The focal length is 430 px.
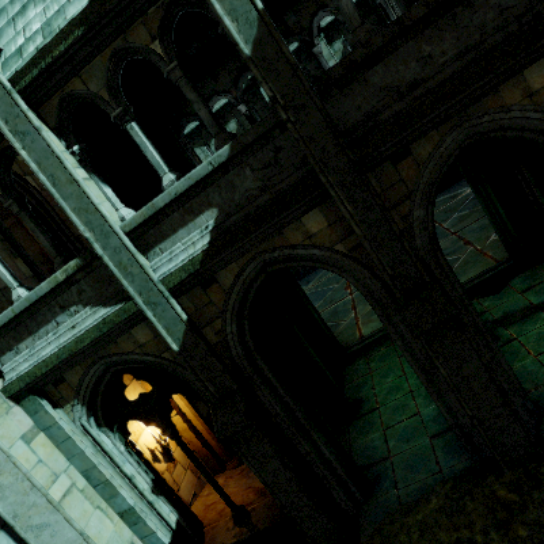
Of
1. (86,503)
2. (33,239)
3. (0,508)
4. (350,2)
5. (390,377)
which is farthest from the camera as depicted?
(33,239)

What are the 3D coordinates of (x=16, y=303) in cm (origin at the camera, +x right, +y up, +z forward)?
(-394, -49, 670)

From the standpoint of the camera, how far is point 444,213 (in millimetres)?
18341

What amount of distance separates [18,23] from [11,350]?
4.92 m

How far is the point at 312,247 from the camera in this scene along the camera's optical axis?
613cm

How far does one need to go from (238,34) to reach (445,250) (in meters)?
11.6

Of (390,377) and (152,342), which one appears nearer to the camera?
(152,342)

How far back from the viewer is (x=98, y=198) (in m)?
6.20

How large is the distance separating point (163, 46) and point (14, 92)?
80.5 inches

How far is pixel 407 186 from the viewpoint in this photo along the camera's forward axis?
19.0ft

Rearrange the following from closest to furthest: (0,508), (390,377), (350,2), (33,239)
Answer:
(350,2) < (0,508) < (390,377) < (33,239)

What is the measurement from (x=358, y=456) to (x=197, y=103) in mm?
7112

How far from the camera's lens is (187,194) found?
6.02 metres

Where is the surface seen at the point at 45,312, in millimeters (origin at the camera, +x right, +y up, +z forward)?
(-3586, -653, 6858)

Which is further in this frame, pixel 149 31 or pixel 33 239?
pixel 33 239

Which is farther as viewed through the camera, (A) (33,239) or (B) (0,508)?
(A) (33,239)

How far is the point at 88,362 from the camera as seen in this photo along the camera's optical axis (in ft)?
23.1

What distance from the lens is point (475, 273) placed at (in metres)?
12.1

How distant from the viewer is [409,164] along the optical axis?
5717 mm

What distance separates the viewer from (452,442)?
24.8ft

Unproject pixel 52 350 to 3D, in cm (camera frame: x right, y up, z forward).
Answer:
(-346, -125, 681)

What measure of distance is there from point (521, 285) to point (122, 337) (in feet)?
30.0

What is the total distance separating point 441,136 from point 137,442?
8133 mm
